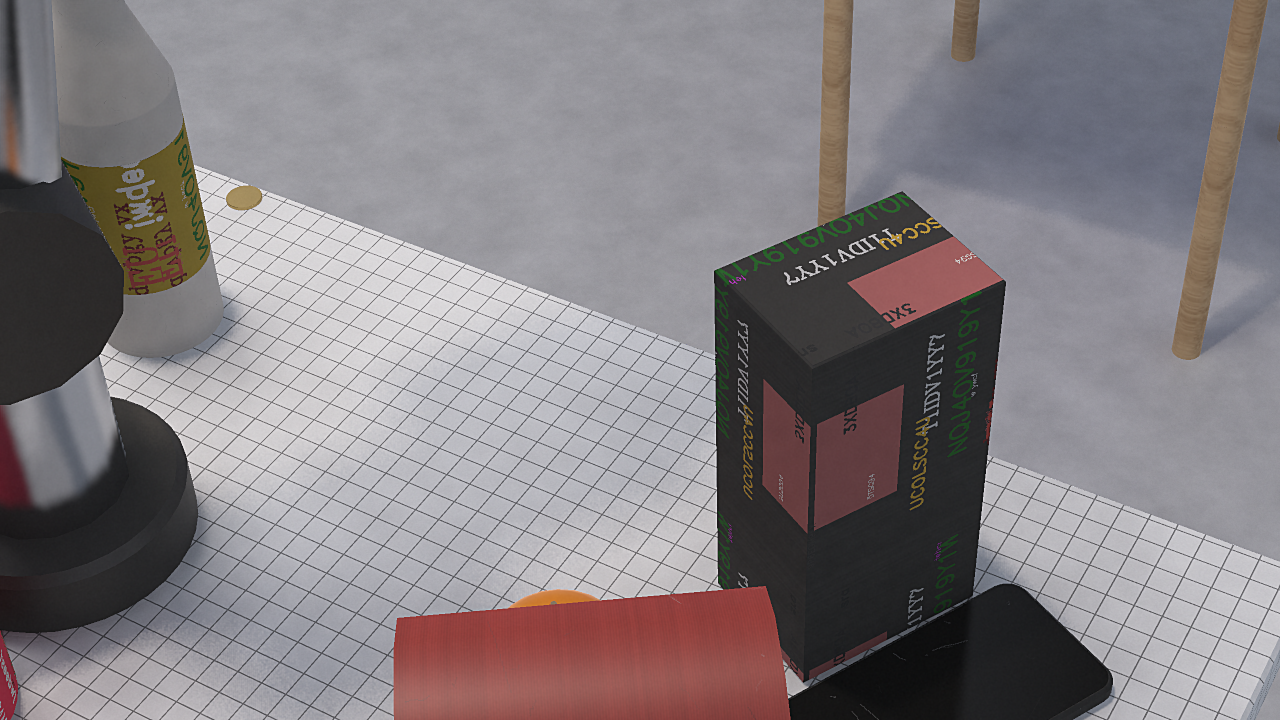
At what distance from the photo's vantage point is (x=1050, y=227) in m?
2.29

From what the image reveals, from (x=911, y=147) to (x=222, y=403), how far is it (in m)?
1.48

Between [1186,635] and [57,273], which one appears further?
[1186,635]

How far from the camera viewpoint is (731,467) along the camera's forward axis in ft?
2.85

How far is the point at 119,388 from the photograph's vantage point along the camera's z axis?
1034 mm

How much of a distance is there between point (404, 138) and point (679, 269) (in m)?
0.39

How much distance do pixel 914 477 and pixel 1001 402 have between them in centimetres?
127.8

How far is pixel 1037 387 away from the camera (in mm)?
2114

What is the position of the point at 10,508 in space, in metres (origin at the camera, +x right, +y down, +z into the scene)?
(-0.260, 0.061, 0.903)

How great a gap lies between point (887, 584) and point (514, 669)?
46.6 cm

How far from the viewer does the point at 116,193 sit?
38.63 inches

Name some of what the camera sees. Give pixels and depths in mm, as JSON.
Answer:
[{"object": "box", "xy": [854, 426], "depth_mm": 805}]

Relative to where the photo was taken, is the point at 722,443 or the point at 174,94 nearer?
the point at 722,443

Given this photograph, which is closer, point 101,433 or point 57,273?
point 57,273

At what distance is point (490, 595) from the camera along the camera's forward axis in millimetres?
931

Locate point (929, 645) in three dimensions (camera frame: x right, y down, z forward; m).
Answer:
(0.118, 0.117, 0.892)

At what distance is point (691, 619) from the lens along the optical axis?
44.1 cm

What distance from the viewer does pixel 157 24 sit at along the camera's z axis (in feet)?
8.62
